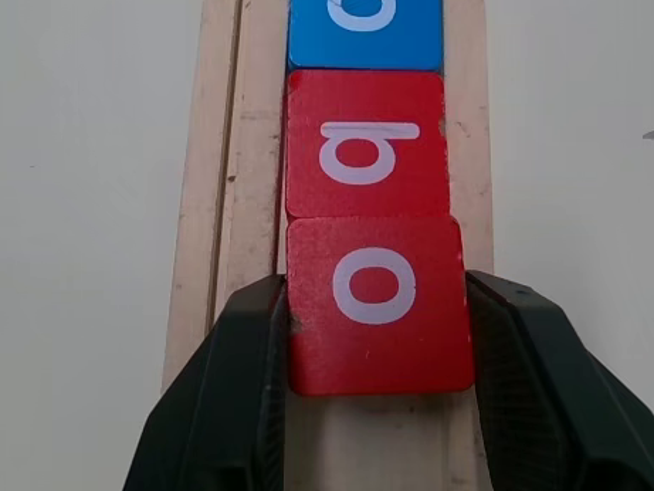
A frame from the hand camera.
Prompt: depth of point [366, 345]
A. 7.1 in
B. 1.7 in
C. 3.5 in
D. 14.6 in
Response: C

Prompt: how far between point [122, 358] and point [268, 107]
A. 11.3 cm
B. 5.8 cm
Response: B

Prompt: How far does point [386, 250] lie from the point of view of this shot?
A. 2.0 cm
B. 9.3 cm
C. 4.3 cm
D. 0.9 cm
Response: B

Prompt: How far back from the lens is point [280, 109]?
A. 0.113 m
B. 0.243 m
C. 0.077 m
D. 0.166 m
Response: A

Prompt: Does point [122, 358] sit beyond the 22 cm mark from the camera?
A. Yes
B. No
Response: B

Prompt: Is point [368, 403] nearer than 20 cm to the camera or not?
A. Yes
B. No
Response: A

